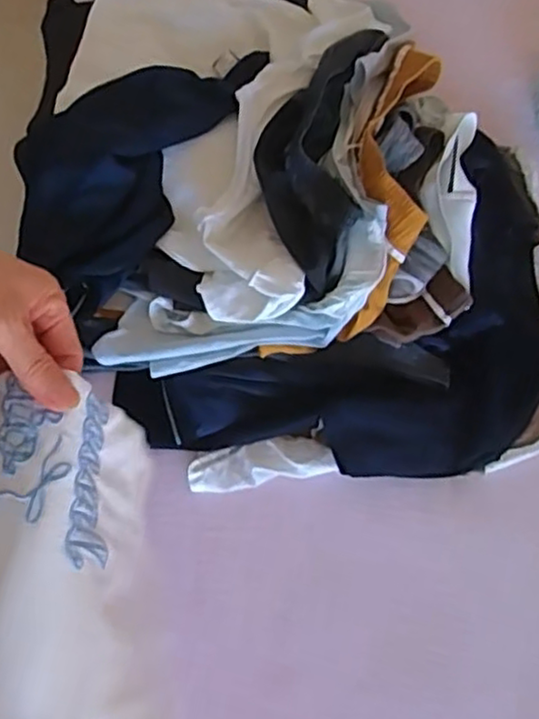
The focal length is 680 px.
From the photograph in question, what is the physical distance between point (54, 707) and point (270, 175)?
58.1 centimetres

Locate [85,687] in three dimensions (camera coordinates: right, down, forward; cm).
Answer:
(-9.8, 17.2, 37.6)

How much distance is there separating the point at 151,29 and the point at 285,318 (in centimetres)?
48.7

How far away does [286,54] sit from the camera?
2.763 ft

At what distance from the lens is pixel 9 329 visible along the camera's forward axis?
35.5cm

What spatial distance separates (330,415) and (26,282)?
0.476m

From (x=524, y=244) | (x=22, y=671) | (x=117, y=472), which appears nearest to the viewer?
(x=22, y=671)

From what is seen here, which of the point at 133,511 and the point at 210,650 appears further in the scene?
the point at 210,650

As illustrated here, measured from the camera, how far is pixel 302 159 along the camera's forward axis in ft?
2.556

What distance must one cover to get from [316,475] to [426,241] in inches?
11.52

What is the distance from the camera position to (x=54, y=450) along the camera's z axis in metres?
0.375

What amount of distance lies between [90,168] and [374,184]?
0.340 meters

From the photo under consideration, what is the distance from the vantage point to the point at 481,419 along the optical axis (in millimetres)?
807

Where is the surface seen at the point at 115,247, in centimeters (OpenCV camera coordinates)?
(-17.8, -13.1, 77.6)

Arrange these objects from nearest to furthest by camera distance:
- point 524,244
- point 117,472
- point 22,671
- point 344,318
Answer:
point 22,671
point 117,472
point 344,318
point 524,244

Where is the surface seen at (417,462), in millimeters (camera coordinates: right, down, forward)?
(165, 112, 789)

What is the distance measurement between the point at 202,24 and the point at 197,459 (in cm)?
59.2

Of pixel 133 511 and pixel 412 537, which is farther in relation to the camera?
pixel 412 537

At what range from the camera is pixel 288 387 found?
0.798m

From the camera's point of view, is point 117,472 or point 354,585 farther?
point 354,585

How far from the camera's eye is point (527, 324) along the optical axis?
828 mm

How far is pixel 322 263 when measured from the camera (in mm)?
751

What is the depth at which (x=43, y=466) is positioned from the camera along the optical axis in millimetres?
372
